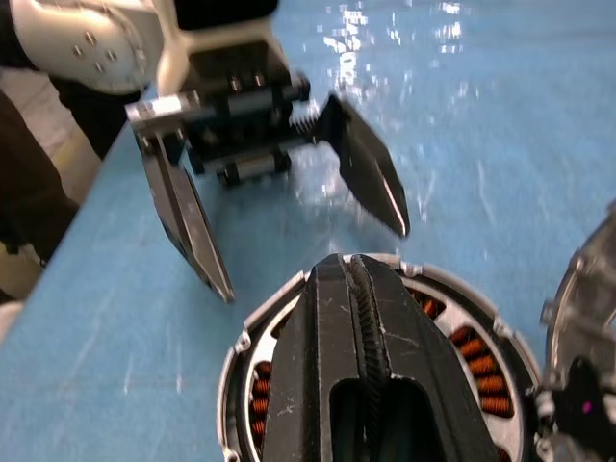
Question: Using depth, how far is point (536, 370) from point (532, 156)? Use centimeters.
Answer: About 16.1 centimeters

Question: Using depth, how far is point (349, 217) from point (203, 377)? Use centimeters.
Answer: About 10.6 centimeters

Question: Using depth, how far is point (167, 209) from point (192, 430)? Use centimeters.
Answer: About 8.4 centimeters

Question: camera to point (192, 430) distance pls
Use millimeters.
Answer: About 142 millimeters

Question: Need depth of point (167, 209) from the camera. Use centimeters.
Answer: About 14.5 centimeters

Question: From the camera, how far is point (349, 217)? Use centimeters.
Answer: About 20.4 centimeters

